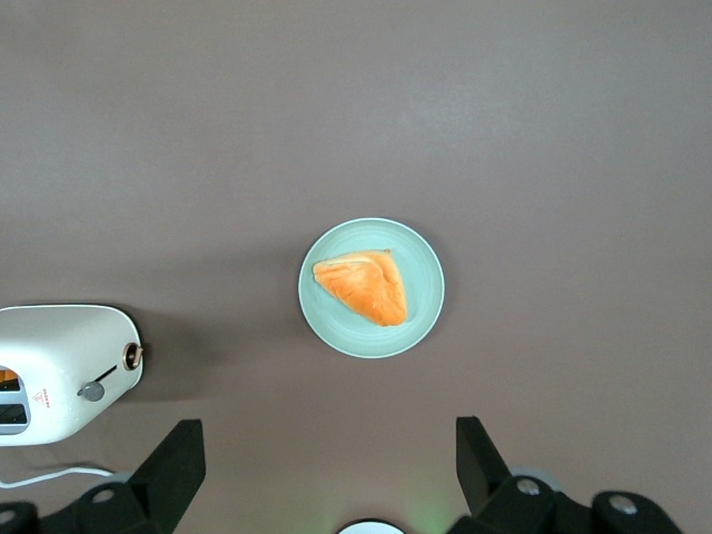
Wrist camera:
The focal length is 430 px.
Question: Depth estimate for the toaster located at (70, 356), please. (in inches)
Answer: ~19.7 inches

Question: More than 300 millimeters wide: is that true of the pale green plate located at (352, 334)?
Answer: no

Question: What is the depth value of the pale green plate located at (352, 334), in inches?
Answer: ~24.1 inches

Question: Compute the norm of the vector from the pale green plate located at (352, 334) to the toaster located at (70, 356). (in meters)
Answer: ~0.348 meters

